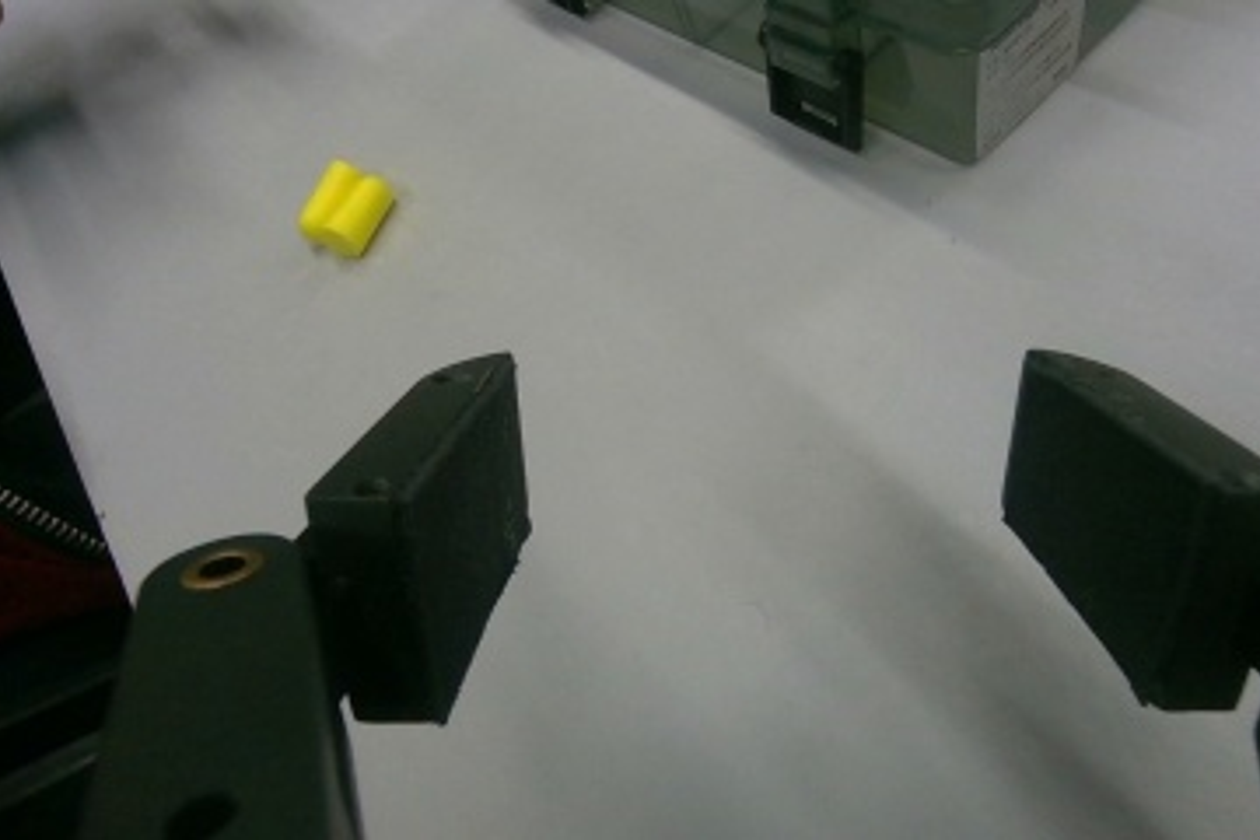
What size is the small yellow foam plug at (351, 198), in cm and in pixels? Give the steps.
Actual size: about 2.4 cm
Opposite edges: (328, 245), (364, 173)
Apparent size = sqrt((364 - 328)^2 + (245 - 173)^2) = 80 px
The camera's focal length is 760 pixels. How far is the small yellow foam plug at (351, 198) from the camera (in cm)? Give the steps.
Depth = focal length * actual size / apparent size = 760 * 2.4 / 80 = 22.8 cm
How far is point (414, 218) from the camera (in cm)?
22.0
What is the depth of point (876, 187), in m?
0.175
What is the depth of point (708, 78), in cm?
21.1
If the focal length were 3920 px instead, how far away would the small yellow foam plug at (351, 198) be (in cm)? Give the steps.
Depth = focal length * actual size / apparent size = 3920 * 2.4 / 80 = 117.6 cm
